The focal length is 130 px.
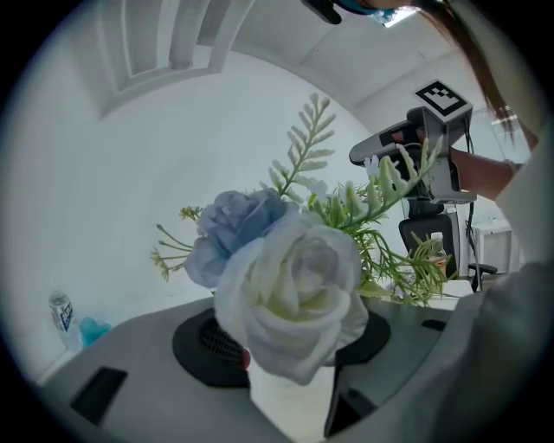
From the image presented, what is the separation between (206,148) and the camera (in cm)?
41.7

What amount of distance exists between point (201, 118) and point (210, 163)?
0.24m

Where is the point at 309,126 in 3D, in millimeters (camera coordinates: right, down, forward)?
(213, -656, 761)

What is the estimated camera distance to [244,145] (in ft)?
1.64

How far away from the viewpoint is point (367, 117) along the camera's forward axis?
1.77 m

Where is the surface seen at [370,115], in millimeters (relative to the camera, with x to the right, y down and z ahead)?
(1729, -2004, 1713)

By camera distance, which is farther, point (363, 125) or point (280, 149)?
point (363, 125)

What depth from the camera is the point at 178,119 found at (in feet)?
1.20

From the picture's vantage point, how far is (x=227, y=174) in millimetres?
448

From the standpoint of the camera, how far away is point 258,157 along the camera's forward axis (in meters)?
0.52

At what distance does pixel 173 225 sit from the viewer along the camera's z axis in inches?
13.31

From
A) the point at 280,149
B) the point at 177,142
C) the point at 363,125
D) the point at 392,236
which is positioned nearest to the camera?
the point at 177,142

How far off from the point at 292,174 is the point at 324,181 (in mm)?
232

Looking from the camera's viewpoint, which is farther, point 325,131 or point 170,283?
point 325,131

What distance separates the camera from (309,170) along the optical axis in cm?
68.0

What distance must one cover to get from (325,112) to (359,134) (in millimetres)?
745

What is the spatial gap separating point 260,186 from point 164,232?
37.8cm

